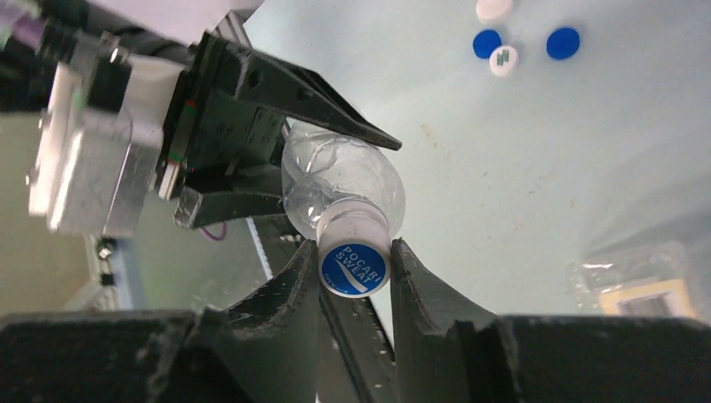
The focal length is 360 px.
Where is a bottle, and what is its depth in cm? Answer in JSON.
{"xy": [344, 191], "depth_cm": 16.9}
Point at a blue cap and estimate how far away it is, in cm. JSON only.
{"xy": [487, 41], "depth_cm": 40.6}
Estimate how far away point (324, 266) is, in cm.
12.8
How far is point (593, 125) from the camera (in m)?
0.347
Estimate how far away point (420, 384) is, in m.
0.060
